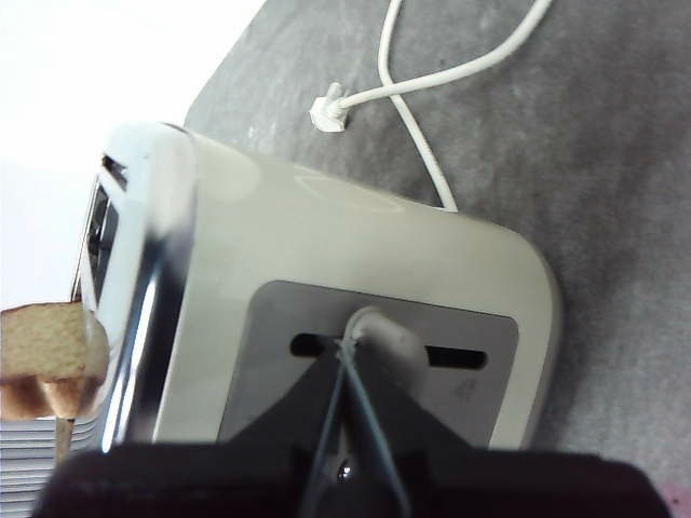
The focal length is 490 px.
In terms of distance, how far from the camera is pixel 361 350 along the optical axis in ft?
0.41

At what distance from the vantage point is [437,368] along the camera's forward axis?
0.17m

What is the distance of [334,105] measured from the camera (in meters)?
0.42

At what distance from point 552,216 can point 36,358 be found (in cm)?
24.3

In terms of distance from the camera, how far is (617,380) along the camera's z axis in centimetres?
20.1

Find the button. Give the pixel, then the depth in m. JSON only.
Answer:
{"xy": [385, 337], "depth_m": 0.140}

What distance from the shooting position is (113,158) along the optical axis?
22.7 centimetres

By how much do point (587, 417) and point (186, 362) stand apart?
17.0 centimetres

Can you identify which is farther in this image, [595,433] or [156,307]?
[595,433]

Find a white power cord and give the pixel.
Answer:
[429, 81]

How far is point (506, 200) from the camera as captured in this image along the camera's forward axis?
10.46 inches

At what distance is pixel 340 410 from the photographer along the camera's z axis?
11.2 cm

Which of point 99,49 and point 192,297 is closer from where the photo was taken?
point 192,297

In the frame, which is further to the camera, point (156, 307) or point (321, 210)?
point (321, 210)

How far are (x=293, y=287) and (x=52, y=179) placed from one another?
3.918ft

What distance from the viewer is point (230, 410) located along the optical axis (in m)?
0.14

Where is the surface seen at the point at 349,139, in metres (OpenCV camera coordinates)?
(-0.004, -0.104, 0.430)

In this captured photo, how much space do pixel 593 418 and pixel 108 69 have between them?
975 mm

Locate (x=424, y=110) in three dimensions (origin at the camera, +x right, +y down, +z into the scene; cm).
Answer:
(5.0, -10.3, 34.3)
